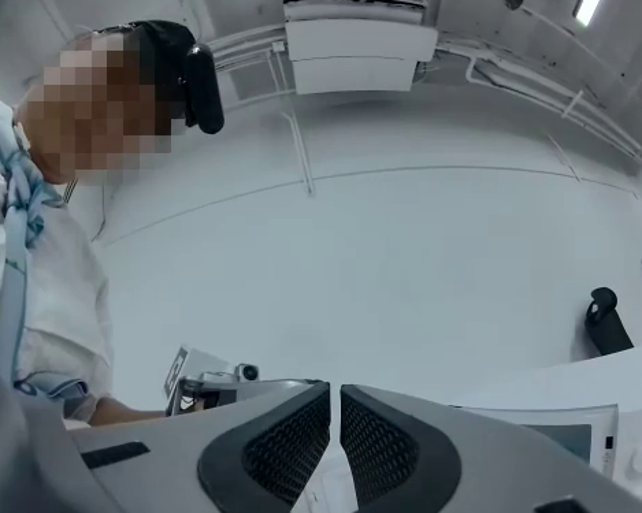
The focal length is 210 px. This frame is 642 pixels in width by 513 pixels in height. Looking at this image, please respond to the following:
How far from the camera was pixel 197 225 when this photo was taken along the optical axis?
3.670ft

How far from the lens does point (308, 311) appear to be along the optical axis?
87.7 centimetres

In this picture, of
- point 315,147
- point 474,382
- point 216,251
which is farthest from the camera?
point 315,147

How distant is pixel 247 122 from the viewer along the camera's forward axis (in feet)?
4.906

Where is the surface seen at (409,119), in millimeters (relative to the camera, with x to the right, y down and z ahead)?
(681, -1101, 1424)

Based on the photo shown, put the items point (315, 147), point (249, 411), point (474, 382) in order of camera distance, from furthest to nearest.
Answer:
point (315, 147), point (474, 382), point (249, 411)

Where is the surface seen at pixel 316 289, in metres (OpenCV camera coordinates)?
(-0.019, 0.147, 0.915)

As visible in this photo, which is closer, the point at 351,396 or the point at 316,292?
the point at 351,396

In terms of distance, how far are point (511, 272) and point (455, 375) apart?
2.157 feet

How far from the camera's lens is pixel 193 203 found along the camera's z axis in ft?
3.907

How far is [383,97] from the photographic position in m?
1.582

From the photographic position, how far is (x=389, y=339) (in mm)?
803

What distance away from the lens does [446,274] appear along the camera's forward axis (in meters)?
0.902

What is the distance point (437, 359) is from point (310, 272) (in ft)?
2.276

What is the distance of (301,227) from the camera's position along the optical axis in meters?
1.053

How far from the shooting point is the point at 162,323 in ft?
2.931

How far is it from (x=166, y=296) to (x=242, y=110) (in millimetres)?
1592

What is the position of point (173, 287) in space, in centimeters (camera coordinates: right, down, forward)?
(-78.5, 14.9, 96.9)

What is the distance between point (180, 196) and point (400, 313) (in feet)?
4.900

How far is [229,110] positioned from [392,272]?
1863 mm

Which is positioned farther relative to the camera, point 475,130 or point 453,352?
point 475,130

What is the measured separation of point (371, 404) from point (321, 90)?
1.697m

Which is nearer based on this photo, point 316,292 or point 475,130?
point 316,292
